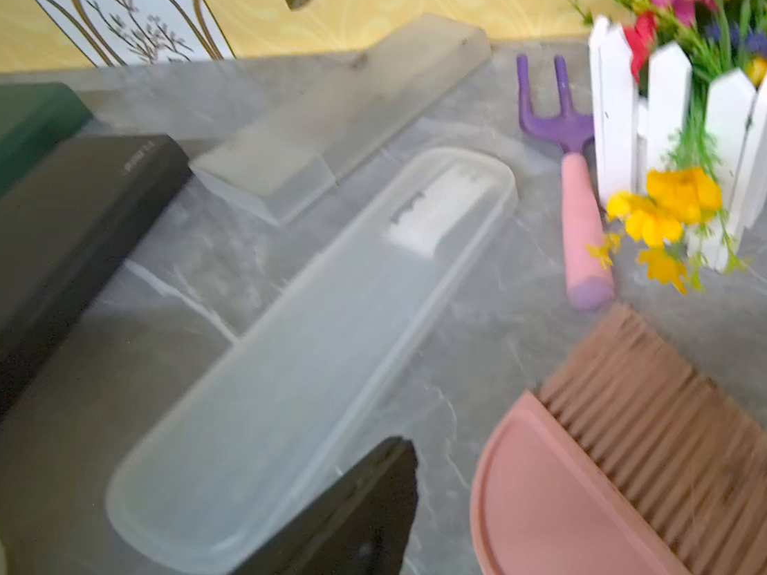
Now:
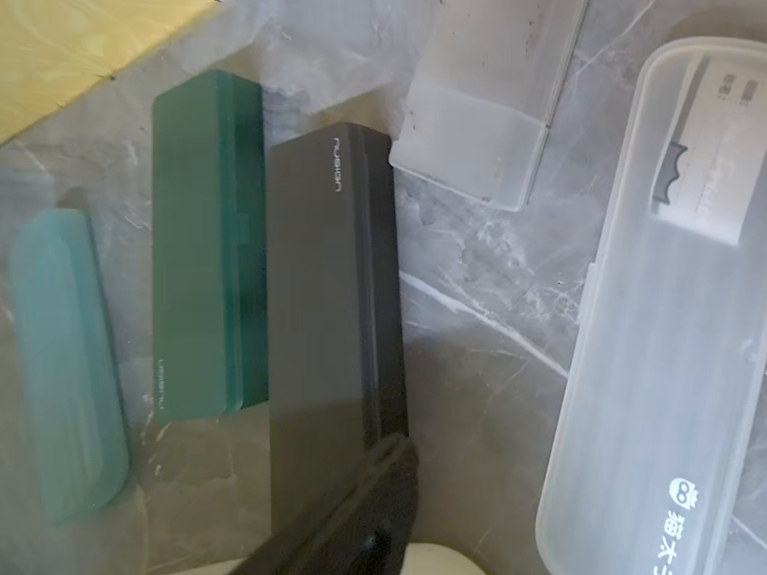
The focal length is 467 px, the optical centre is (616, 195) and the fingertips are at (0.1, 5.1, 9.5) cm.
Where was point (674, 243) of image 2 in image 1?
[393, 254]
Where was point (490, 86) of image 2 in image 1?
[305, 137]
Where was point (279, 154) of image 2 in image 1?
[81, 143]
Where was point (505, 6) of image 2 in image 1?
[345, 104]
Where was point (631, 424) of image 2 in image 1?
[280, 387]
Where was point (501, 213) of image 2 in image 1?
[262, 226]
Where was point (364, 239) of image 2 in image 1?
[117, 212]
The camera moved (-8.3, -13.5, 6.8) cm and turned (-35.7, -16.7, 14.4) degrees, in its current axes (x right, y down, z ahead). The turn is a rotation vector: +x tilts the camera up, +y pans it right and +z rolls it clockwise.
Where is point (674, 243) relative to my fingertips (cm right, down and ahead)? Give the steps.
Same point in image 1: (393, 254)
Lens distortion: small
With the camera's turn undone = (393, 254) rotated by (35.7, 16.7, -14.4) degrees = (517, -8)
Disparity in y = -8 - 243 = -251 px
Pixels from centre = -8 - 195 = -203 px
Depth = (focal length · move down - pixels from centre · move ahead) / disparity = (467 · (-13.5) - (-203) · 6.8) / (-251) = (-6304.5 - (-1380.4)) / (-251) = -4924.1 / (-251) = 19.6 cm
Right of the camera = (x - centre x) · depth / focal length = (674 - 616) · 19.6 / 467 = 2.4 cm
Down from the camera = (y - centre y) · depth / focal length = (243 - 195) · 19.6 / 467 = 2.0 cm
From the fingertips = (right, down, depth) - fingertips = (2.4, 2.0, 19.6) - (0.1, 5.1, 9.5) = (2.3, -3.1, 10.1) cm
Is that point where the fingertips would close? no
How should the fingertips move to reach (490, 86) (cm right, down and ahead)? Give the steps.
Same point in image 1: (305, 137)
Lens distortion: small
With the camera's turn undone = (305, 137) rotated by (35.7, 16.7, -14.4) degrees = (383, -108)
Disparity in y = -108 - 86 = -194 px
Pixels from centre = -108 - 195 = -303 px
Depth = (focal length · move down - pixels from centre · move ahead) / disparity = (467 · (-13.5) - (-303) · 6.8) / (-194) = (-6304.5 - (-2060.4)) / (-194) = -4244.1 / (-194) = 21.9 cm
Right of the camera ≈ -5.9 cm
Down from the camera ≈ -4.8 cm
From the fingertips = (right, down, depth) - fingertips = (-5.9, -4.8, 21.9) - (0.1, 5.1, 9.5) = (-6.0, -9.9, 12.4) cm
Is that point where the fingertips would close? no
